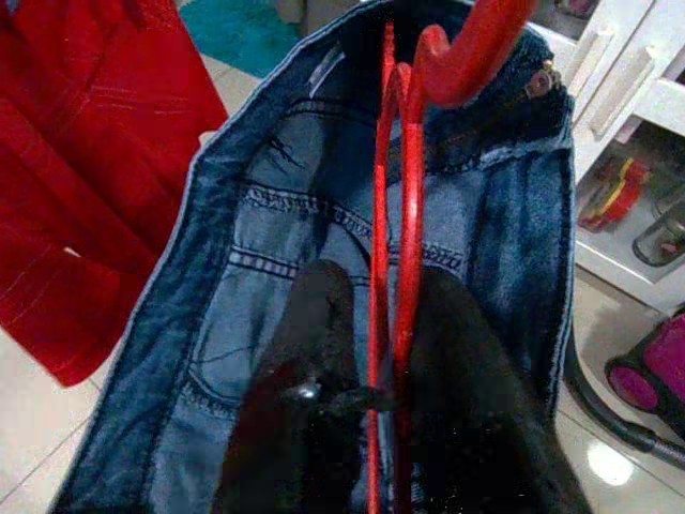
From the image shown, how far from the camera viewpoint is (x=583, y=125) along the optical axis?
713mm

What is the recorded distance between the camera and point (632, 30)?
1.890 ft

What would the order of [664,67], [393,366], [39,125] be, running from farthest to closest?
1. [664,67]
2. [39,125]
3. [393,366]

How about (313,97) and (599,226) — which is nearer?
(313,97)

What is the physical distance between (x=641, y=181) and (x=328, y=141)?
86.4cm

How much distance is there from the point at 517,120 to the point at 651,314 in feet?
3.276

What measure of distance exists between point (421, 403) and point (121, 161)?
1.336ft

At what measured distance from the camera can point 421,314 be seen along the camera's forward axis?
7.5cm

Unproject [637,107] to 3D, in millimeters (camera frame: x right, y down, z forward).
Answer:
(439, -218, 645)

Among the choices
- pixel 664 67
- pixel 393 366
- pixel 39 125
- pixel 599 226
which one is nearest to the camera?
pixel 393 366

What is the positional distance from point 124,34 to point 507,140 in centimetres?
37.1

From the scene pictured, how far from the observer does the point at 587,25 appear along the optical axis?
0.644m

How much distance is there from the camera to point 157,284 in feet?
0.623

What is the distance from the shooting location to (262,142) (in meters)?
0.187

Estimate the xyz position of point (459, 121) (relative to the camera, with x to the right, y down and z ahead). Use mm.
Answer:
(43, -49, 160)

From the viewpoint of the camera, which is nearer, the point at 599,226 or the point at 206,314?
the point at 206,314

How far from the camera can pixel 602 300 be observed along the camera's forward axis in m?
0.948

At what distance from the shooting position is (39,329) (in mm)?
322

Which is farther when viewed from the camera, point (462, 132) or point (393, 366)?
point (462, 132)

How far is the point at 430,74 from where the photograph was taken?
64 millimetres

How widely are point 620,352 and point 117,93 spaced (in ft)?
3.238

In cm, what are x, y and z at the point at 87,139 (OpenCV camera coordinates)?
(-21.3, -9.5, 35.9)

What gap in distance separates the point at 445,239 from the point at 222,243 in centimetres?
10.2
